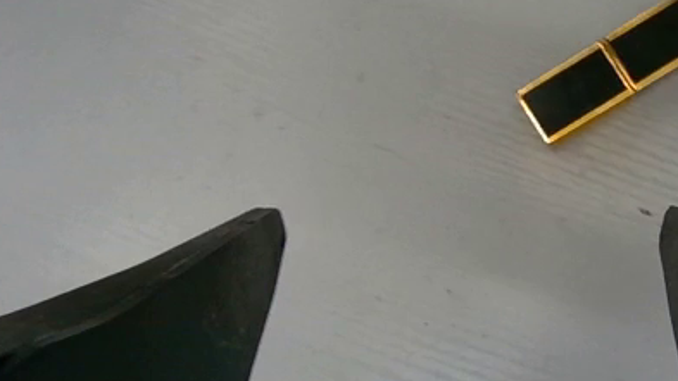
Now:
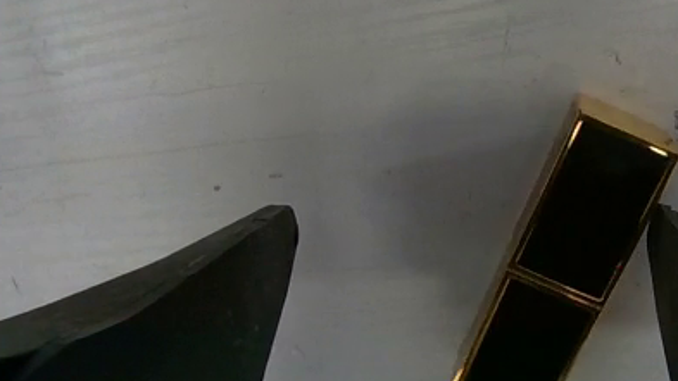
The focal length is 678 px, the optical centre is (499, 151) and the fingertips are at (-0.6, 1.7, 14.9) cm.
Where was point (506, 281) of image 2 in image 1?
[595, 48]
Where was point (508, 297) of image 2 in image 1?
[589, 57]
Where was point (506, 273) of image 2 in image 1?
[595, 46]
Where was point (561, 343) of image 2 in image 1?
[602, 97]
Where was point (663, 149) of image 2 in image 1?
out of view
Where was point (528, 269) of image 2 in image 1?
[610, 47]
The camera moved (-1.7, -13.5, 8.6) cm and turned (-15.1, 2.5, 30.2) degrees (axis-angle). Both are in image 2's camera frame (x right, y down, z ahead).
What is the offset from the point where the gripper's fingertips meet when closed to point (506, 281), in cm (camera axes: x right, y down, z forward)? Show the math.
In image 1: (595, 48)
Lens distortion: small
Without the rotation = (595, 48) rotated by (15.1, -2.5, -30.2) degrees = (454, -169)
Shift in y = -169 − 281 = -450 px
Pixels from centre = -169 − 151 = -320 px
Depth = (focal length × move down − pixels from centre × move ahead) ÷ shift = (678 × (-13.5) − (-320) × 8.6) ÷ (-450) = (-9153 − (-2752)) ÷ (-450) = -6401 ÷ (-450) = 14.2 cm
Right of the camera = (x − centre x) × depth ÷ focal length = (506 − 499) × 14.2 ÷ 678 = 0.1 cm
Down from the camera = (y − centre y) × depth ÷ focal length = (281 − 151) × 14.2 ÷ 678 = 2.7 cm
Offset = (right, down, depth) − fingertips = (0.1, 2.7, 14.2) − (-0.6, 1.7, 14.9) = (0.7, 1.0, -0.7) cm
Between the fingers? yes
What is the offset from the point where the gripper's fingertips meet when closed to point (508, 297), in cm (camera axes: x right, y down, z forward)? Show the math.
In image 1: (589, 57)
Lens distortion: small
Without the rotation = (589, 57) rotated by (15.1, -2.5, -30.2) degrees = (454, -156)
Shift in y = -156 − 297 = -453 px
Pixels from centre = -156 − 151 = -307 px
Depth = (focal length × move down − pixels from centre × move ahead) ÷ shift = (678 × (-13.5) − (-307) × 8.6) ÷ (-453) = (-9153 − (-2640.2)) ÷ (-453) = -6512.8 ÷ (-453) = 14.4 cm
Right of the camera = (x − centre x) × depth ÷ focal length = (508 − 499) × 14.4 ÷ 678 = 0.2 cm
Down from the camera = (y − centre y) × depth ÷ focal length = (297 − 151) × 14.4 ÷ 678 = 3.1 cm
Offset = (right, down, depth) − fingertips = (0.2, 3.1, 14.4) − (-0.6, 1.7, 14.9) = (0.8, 1.4, -0.5) cm
Between the fingers? yes
